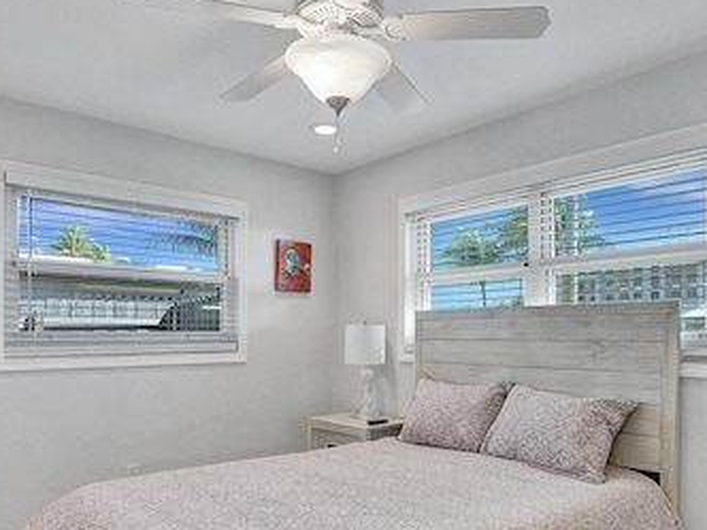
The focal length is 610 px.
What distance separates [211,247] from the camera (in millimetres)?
4266

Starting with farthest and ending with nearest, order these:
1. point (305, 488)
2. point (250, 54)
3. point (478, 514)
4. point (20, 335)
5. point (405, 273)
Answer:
1. point (405, 273)
2. point (20, 335)
3. point (250, 54)
4. point (305, 488)
5. point (478, 514)

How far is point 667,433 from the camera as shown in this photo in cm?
262

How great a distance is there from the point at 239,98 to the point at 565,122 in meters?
1.76

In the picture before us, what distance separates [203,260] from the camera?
13.8ft

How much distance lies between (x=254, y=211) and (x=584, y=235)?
228cm

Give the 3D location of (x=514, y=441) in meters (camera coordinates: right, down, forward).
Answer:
(0.79, 0.87, 2.84)

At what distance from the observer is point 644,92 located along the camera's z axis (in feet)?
9.81

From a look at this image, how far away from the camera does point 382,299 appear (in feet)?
14.4

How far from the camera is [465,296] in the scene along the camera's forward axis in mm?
3897

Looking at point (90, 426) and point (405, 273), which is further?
point (405, 273)

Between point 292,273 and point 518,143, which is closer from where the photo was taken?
point 518,143

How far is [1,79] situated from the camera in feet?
10.7

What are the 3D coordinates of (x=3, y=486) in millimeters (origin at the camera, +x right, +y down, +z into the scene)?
(-1889, 1211, 3256)

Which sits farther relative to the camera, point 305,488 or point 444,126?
point 444,126

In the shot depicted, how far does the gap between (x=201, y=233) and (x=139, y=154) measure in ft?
2.03

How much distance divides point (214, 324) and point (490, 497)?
253 cm

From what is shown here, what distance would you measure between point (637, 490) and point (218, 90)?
2804 mm

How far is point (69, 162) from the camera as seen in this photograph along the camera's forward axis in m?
3.68

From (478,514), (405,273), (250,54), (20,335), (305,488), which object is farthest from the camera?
(405,273)

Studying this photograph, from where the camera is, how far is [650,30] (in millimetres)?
2612

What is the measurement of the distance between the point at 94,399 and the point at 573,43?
3.16m

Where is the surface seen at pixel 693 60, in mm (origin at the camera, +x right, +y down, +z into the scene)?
(1552, -913, 2823)
